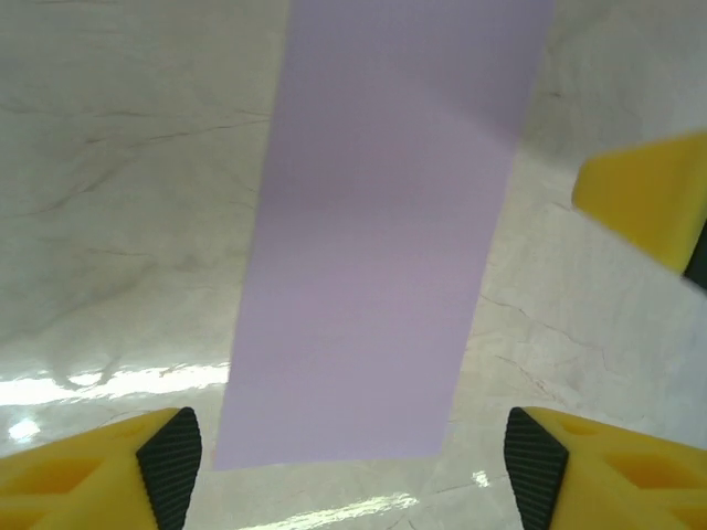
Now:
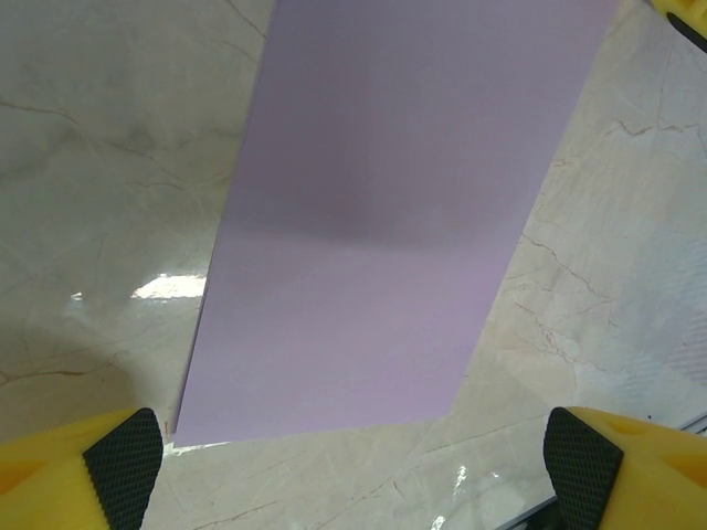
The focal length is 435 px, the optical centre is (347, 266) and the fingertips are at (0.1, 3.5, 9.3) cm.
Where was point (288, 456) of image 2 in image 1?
[308, 486]
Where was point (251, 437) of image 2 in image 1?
[275, 466]
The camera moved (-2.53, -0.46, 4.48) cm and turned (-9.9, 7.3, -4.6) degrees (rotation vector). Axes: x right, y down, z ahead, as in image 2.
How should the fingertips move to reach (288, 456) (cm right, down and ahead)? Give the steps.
Same point in image 1: (308, 486)
Lens distortion: small
With the camera's turn undone = (308, 486) rotated by (9.9, -7.3, 4.6) degrees = (242, 396)
Disparity in y = 396 - 456 = -60 px
Pixels from centre = 396 - 266 = 130 px
Depth = (focal length · move down - pixels from centre · move ahead) / disparity = (435 · (-0.46) - 130 · 4.48) / (-60) = (-200.1 - 582.4) / (-60) = -782.5 / (-60) = 13.0 cm
Right of the camera = (x - centre x) · depth / focal length = (288 - 347) · 13.0 / 435 = -1.8 cm
Down from the camera = (y - centre y) · depth / focal length = (456 - 266) · 13.0 / 435 = 5.7 cm
From the fingertips = (right, down, depth) - fingertips = (-1.8, 5.7, 13.0) - (0.1, 3.5, 9.3) = (-1.9, 2.2, 3.7) cm
Between the fingers? no
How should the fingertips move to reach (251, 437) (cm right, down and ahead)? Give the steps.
Same point in image 1: (275, 466)
Lens distortion: small
With the camera's turn undone = (275, 466) rotated by (9.9, -7.3, 4.6) degrees = (210, 377)
Disparity in y = 377 - 437 = -60 px
Pixels from centre = 377 - 266 = 111 px
Depth = (focal length · move down - pixels from centre · move ahead) / disparity = (435 · (-0.46) - 111 · 4.48) / (-60) = (-200.1 - 497.28) / (-60) = -697.38 / (-60) = 11.6 cm
Right of the camera = (x - centre x) · depth / focal length = (251 - 347) · 11.6 / 435 = -2.6 cm
Down from the camera = (y - centre y) · depth / focal length = (437 - 266) · 11.6 / 435 = 4.6 cm
From the fingertips = (right, down, depth) - fingertips = (-2.6, 4.6, 11.6) - (0.1, 3.5, 9.3) = (-2.7, 1.1, 2.3) cm
Between the fingers? no
